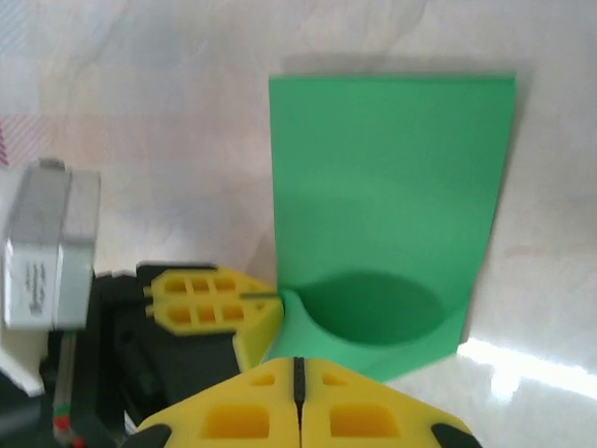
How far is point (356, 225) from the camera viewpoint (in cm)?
16.5

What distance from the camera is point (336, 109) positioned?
0.158m

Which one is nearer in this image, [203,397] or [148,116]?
[203,397]

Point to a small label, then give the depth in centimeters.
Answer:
(33, 274), 12.0 centimeters

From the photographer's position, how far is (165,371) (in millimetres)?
164

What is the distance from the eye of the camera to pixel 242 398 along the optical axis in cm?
7.1

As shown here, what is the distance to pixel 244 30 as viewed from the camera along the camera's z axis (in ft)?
0.635

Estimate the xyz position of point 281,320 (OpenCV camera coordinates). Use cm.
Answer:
(-0.8, 4.8, 20.2)

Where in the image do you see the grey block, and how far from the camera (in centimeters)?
(43, 249), 11.7 centimeters

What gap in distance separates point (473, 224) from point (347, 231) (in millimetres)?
52

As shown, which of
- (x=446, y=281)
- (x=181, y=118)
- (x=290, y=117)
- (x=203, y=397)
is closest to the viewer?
(x=203, y=397)

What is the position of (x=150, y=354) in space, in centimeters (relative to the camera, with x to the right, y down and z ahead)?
(-5.8, 5.1, 15.7)

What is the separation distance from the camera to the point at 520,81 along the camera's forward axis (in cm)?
11.8

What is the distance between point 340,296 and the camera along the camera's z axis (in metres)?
0.180

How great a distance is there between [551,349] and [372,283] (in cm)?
6.5

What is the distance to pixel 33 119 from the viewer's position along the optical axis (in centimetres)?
46.2

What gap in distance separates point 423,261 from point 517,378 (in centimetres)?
4.9

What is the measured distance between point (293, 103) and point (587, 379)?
14.0cm

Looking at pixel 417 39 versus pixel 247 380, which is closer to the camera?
pixel 247 380
